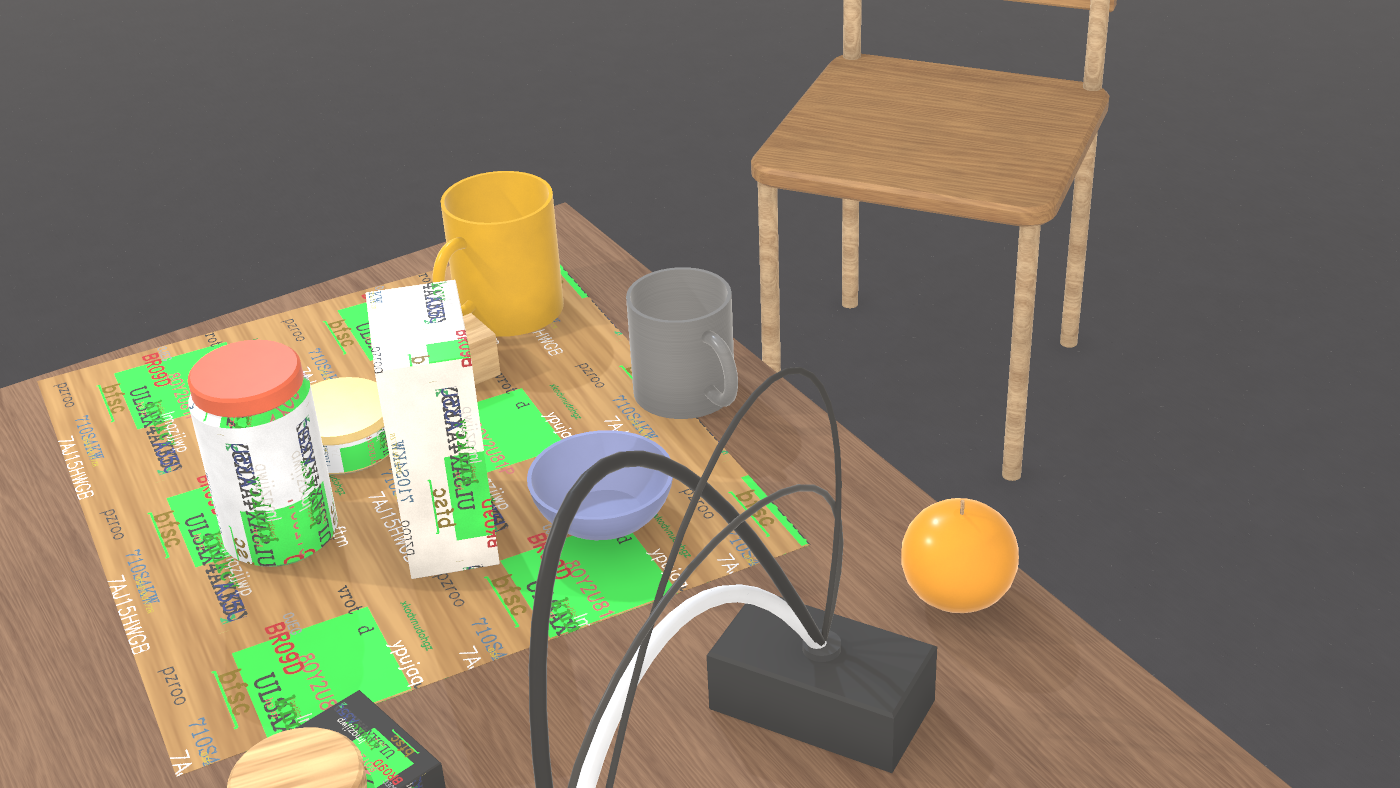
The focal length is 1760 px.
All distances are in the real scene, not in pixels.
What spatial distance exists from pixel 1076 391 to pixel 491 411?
5.347 ft

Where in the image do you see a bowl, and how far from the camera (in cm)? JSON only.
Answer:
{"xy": [608, 499], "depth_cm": 125.7}

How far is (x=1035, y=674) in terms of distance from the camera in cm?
110.1

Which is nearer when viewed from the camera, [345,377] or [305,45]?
[345,377]

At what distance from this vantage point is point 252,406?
113.9cm

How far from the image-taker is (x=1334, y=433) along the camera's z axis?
2683 mm

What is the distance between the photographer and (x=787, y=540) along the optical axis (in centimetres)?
121.7

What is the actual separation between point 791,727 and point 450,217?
0.546 meters

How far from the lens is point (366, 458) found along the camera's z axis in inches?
51.01

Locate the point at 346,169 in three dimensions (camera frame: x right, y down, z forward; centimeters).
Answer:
(-70.9, -45.1, 353.9)

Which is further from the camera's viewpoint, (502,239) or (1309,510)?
(1309,510)

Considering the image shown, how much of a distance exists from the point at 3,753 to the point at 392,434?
1.002 feet

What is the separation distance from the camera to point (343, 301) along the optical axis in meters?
1.503

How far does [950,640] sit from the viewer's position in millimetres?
1129

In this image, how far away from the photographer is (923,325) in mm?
2978

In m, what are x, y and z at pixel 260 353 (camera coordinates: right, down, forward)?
(-0.294, -0.027, 1.178)

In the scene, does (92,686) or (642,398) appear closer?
(92,686)

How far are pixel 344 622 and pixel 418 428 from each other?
14.4 cm
